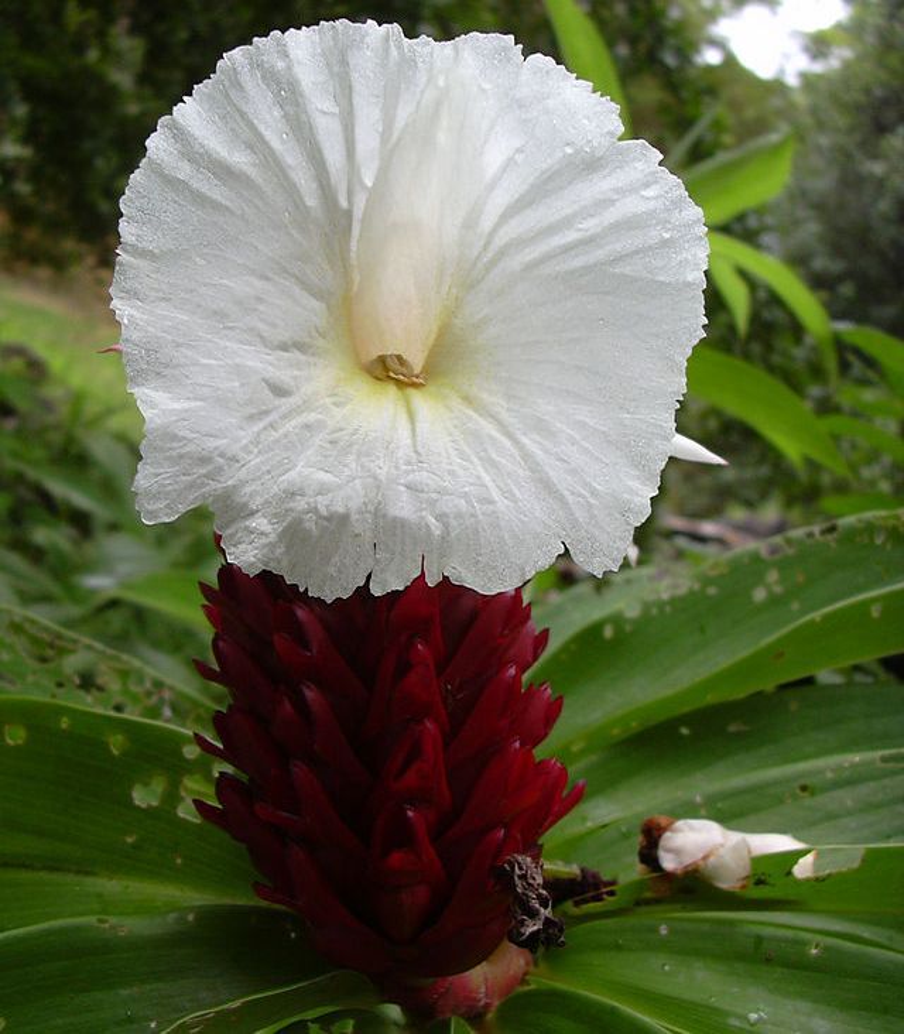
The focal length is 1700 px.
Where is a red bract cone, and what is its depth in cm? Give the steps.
Pixel: (384, 764)
Opposite edges: (274, 575), (464, 971)
Size in pixels = sqrt((464 - 274)^2 + (971 - 575)^2) = 439 px
Actual size ≈ 7.0 cm
Distance from the camera = focal length * actual size / size in pixels = 1700 * 7.0 / 439 = 27.1 cm
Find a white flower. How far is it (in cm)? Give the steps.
Pixel: (406, 311)
Opposite edges: (130, 188), (673, 434)
Size in pixels = sqrt((673 - 130)^2 + (434 - 188)^2) = 596 px
Actual size ≈ 8.2 cm
Distance from the camera = focal length * actual size / size in pixels = 1700 * 8.2 / 596 = 23.4 cm
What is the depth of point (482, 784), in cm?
27.0
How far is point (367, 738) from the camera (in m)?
0.273
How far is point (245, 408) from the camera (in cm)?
22.9
